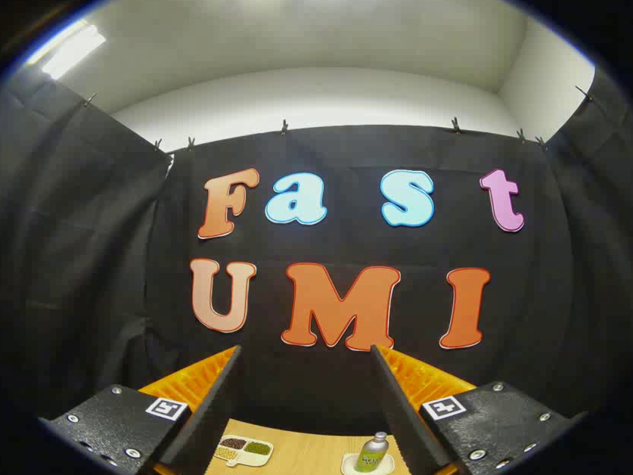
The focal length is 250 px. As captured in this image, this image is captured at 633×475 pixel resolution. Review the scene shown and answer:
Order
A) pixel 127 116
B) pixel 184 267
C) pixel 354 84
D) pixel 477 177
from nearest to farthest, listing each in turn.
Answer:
1. pixel 477 177
2. pixel 184 267
3. pixel 354 84
4. pixel 127 116

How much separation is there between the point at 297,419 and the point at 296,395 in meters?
0.12

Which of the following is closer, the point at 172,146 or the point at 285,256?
the point at 285,256

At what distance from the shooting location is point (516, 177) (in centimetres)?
73.0

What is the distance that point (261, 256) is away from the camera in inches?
33.22

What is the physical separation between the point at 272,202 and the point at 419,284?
0.61 metres

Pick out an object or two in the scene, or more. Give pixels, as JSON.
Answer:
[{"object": "silver cap", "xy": [381, 436]}, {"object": "wooden table", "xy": [304, 467]}, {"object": "small white divided dish", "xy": [243, 451]}]

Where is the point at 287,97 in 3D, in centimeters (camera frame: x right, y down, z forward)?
(-17.3, -98.0, 128.1)

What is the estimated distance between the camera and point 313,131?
99.7 cm

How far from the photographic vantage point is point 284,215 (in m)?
0.88

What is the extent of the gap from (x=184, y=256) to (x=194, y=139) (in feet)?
2.78

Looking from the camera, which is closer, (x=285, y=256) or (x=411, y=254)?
(x=411, y=254)

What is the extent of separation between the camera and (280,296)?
78.3 centimetres

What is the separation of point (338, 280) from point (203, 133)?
1.27 metres

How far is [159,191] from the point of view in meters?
1.05

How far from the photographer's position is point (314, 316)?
73.5 cm

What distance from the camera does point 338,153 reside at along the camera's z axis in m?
0.93

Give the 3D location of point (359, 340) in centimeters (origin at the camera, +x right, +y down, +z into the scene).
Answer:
(13.2, 35.6, 68.1)
